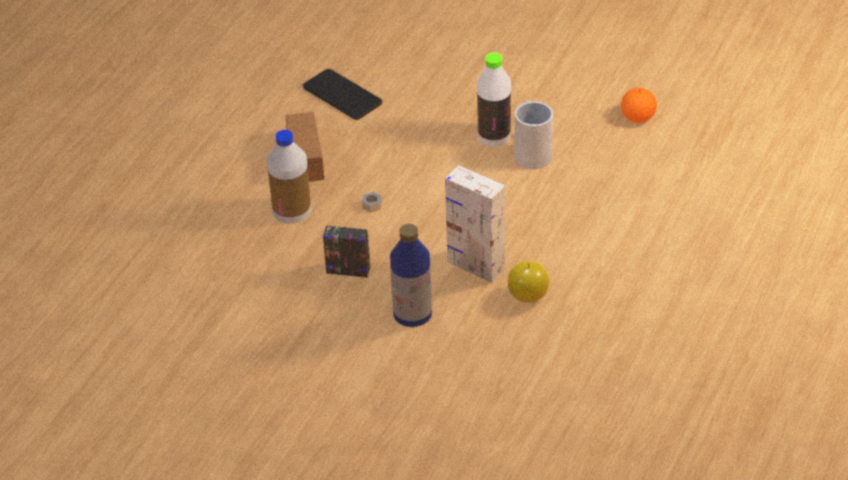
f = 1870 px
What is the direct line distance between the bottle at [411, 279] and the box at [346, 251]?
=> Close to 0.6 feet.
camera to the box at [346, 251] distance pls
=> About 10.3 feet from the camera.
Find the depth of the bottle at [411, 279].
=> Depth: 9.9 feet.
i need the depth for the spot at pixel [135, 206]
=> The depth is 10.9 feet.
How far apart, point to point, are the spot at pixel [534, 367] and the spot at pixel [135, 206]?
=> Around 2.6 feet, point to point.
